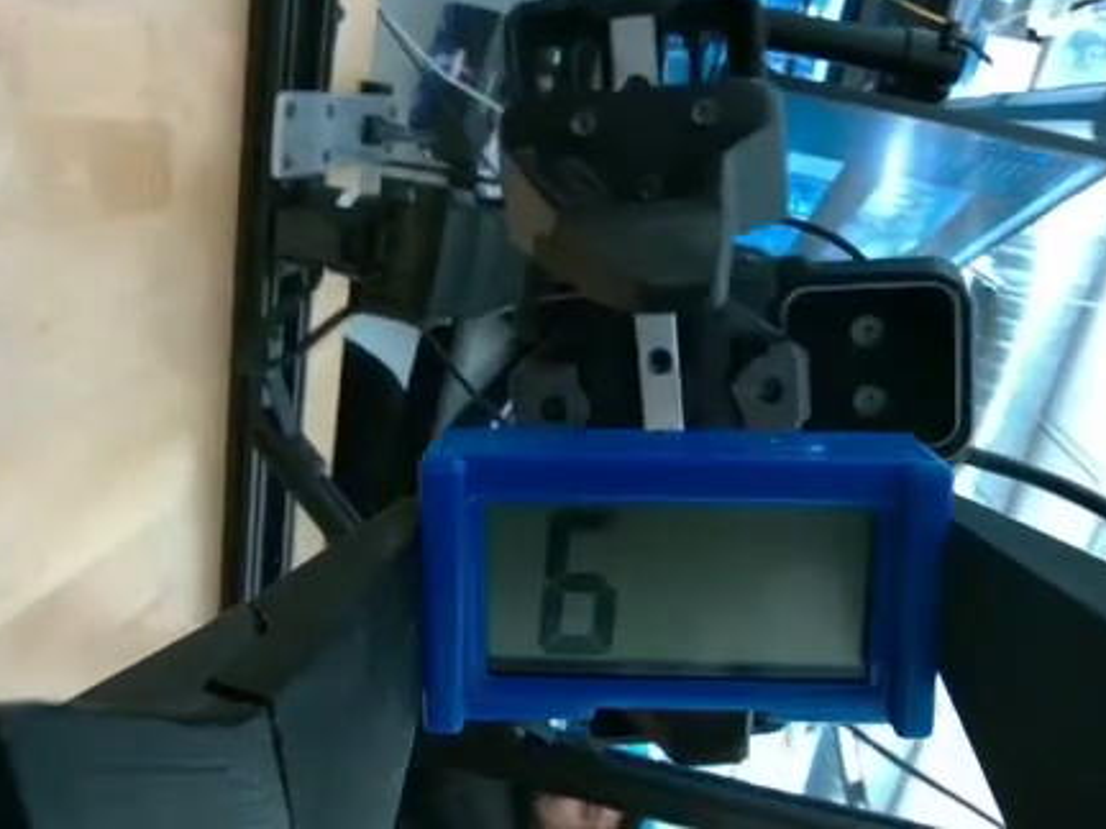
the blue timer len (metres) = 0.058
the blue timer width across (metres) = 0.034
